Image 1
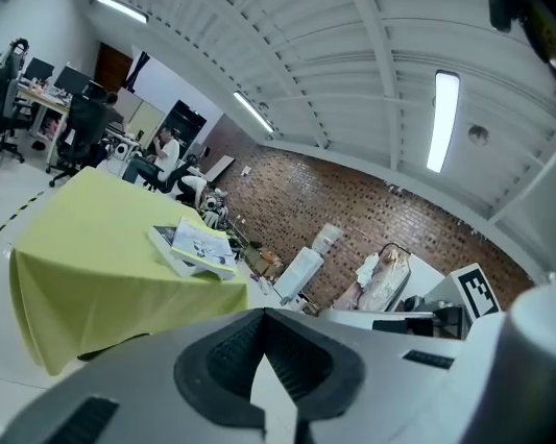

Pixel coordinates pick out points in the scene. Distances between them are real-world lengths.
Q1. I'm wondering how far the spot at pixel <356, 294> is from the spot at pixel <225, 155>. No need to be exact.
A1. Roughly 5.6m.

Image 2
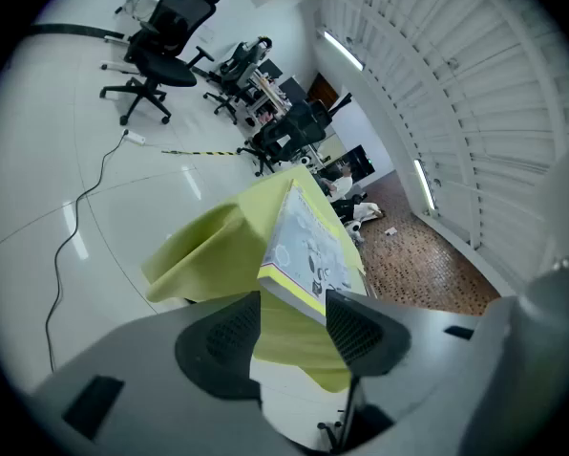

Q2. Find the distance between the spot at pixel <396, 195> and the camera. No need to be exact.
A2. Roughly 4.6m.

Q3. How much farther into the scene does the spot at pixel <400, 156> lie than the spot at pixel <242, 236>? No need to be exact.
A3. Roughly 2.8m.

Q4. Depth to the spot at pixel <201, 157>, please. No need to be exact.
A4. Roughly 1.1m.

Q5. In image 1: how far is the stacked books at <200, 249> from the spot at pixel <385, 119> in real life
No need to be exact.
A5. Roughly 2.8m.

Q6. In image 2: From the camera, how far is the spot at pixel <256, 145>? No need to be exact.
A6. Roughly 1.8m.

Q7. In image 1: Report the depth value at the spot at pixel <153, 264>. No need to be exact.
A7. Roughly 0.3m.

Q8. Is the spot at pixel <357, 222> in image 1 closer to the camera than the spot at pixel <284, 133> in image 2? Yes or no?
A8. No.

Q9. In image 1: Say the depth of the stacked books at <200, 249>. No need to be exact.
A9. Roughly 0.4m.

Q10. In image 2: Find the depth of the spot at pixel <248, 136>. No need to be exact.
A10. Roughly 2.1m.

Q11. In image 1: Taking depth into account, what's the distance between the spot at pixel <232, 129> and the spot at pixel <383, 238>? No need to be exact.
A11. Roughly 6.2m.

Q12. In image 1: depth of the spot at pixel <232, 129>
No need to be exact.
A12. Roughly 5.6m.

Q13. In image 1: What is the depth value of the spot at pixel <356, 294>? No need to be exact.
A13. Roughly 1.7m.

